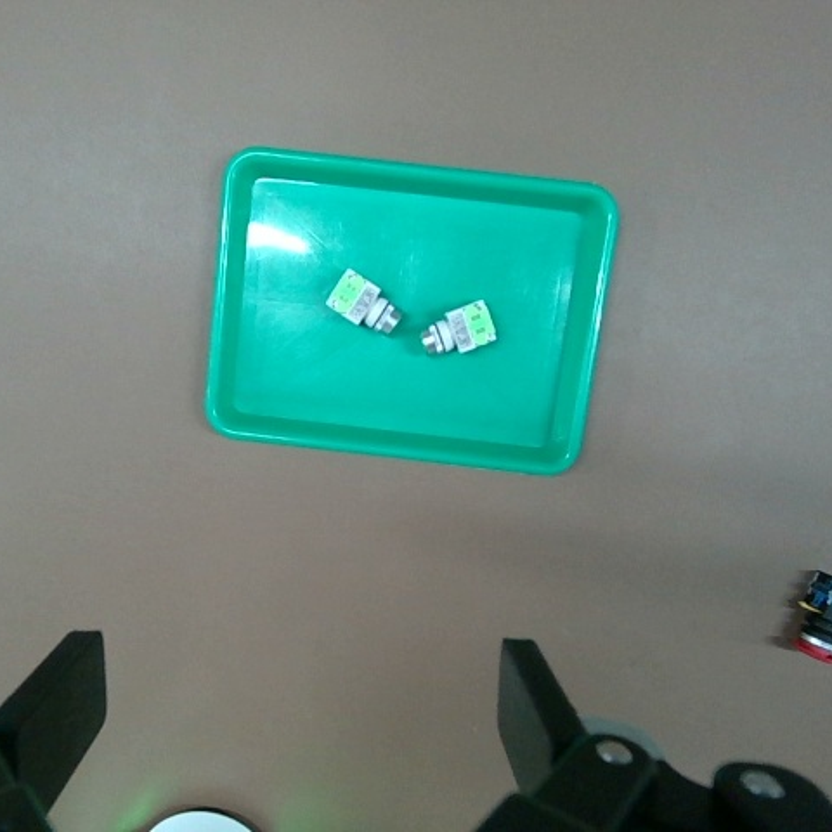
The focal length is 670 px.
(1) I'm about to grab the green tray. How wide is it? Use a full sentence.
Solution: The green tray is approximately 13.2 in in width.
